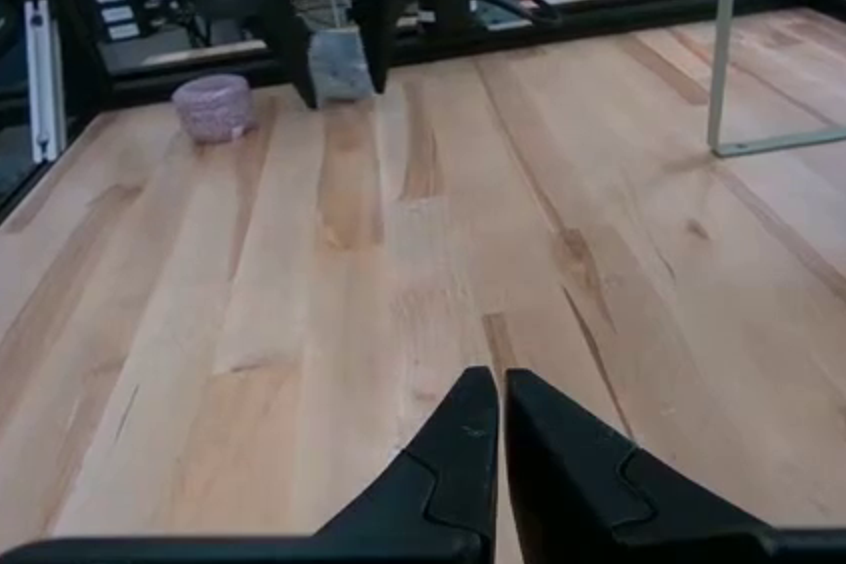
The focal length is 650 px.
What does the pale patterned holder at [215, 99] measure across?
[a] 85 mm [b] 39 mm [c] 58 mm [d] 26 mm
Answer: c
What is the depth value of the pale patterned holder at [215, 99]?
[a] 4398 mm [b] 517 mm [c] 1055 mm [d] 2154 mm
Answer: b
